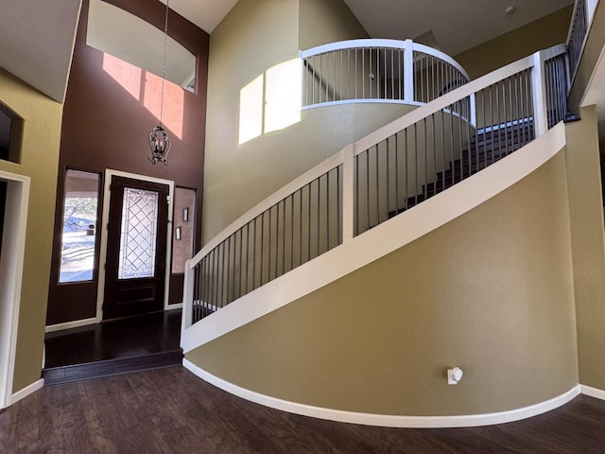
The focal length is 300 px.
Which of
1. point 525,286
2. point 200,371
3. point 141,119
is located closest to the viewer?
point 525,286

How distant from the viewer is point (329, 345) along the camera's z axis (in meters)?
2.35

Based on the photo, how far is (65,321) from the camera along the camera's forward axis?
3947 mm

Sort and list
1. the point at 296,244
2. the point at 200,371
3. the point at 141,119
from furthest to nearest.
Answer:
the point at 141,119, the point at 296,244, the point at 200,371

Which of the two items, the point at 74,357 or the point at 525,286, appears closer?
the point at 525,286

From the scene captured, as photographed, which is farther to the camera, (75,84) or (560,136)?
(75,84)

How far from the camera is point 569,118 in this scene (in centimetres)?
274

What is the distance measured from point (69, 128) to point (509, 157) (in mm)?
5142

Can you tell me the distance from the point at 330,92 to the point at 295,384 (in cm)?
381

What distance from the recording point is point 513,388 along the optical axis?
7.56 feet

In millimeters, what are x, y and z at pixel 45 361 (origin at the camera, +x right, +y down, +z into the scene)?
(-2540, 1333, 2932)

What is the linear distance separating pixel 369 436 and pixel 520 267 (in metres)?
1.74

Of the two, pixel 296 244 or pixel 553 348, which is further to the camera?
pixel 296 244

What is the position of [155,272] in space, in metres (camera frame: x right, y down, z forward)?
(-2.39, 0.75, 4.82)

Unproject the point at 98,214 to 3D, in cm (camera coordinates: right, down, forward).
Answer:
(-294, -18, 428)

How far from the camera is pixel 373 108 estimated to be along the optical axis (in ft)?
12.2

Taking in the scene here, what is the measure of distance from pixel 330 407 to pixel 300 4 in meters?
4.92

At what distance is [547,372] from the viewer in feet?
8.03

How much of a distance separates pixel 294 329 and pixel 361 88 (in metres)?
4.29

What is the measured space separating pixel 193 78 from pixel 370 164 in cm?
484

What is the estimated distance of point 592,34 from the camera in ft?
7.59

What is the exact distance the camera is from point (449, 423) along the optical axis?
220cm

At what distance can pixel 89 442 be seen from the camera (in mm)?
2027
